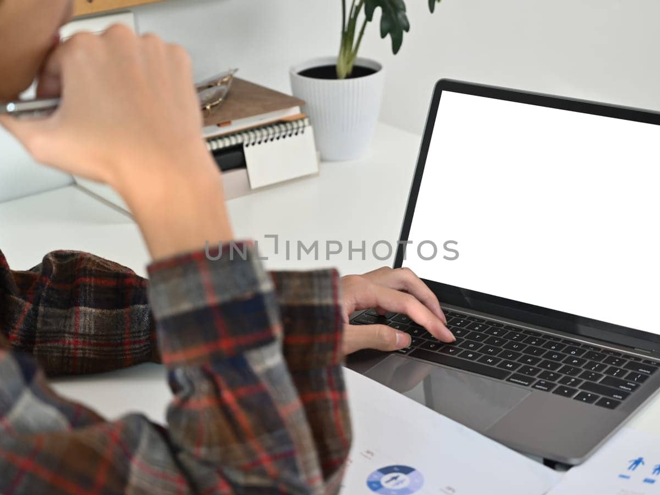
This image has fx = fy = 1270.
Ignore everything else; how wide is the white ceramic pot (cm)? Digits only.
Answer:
13.9
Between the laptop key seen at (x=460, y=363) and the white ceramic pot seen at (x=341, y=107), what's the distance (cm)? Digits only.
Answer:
64.1
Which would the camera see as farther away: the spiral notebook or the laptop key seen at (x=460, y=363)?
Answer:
spiral notebook
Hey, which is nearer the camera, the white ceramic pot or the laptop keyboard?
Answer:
laptop keyboard
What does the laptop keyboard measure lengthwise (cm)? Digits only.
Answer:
25.7
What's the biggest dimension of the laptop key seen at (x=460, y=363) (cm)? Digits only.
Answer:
8.8
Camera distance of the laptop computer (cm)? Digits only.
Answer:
115.1
